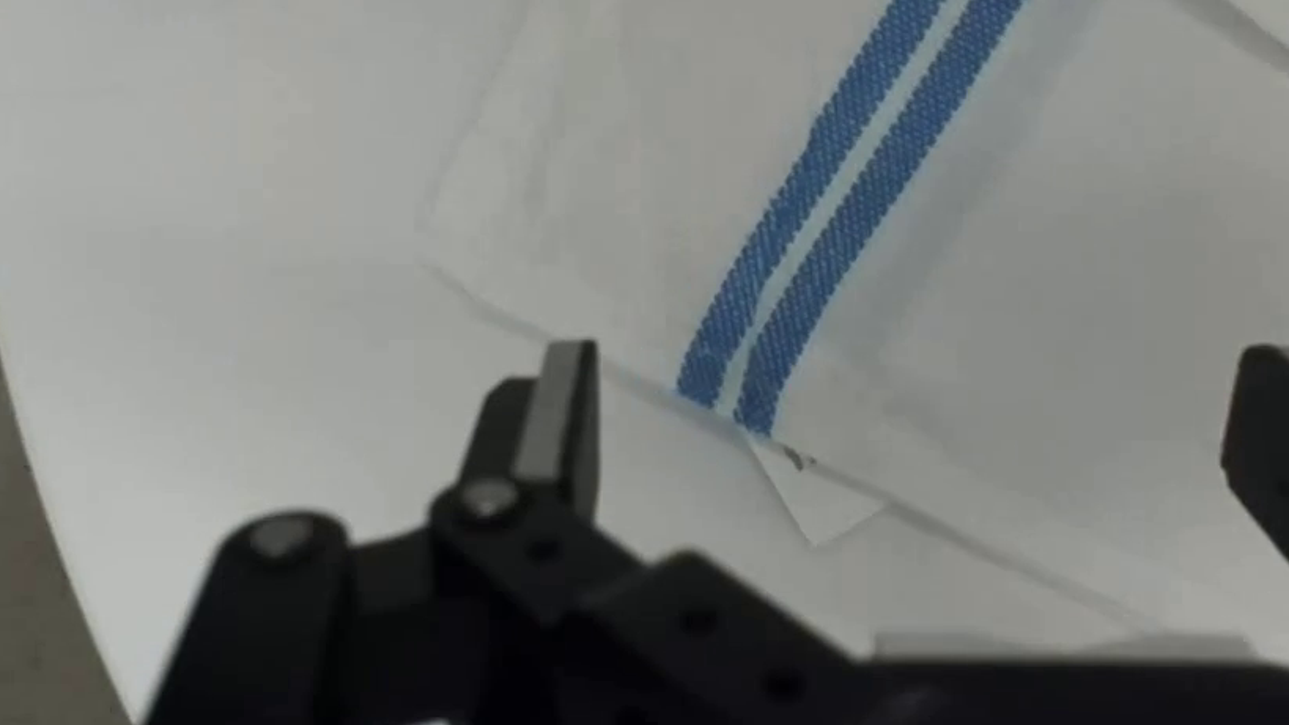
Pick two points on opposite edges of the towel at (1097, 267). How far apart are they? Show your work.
Actual size ≈ 13.4 cm
Endpoints: (962, 540), (1230, 1)
Size in the image = √((1230 - 962)² + (540 - 1)²) = 602 px
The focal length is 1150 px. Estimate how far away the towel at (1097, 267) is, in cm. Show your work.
Distance = focal length × actual size / size in the image = 1150 × 13.4 / 602 = 25.6 cm
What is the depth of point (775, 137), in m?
0.245
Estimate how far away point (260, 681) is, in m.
0.089
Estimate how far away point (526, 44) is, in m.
0.237
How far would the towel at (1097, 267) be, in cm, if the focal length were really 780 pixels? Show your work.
Distance = focal length × actual size / size in the image = 780 × 13.4 / 602 = 17.4 cm
